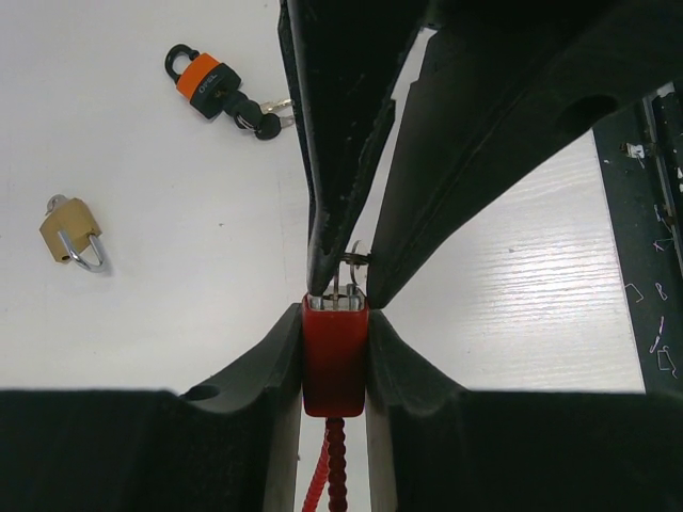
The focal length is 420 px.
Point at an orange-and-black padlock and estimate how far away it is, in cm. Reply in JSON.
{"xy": [207, 80], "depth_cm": 34.7}
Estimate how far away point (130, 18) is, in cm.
40.8
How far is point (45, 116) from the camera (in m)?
0.419
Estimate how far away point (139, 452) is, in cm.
3.4
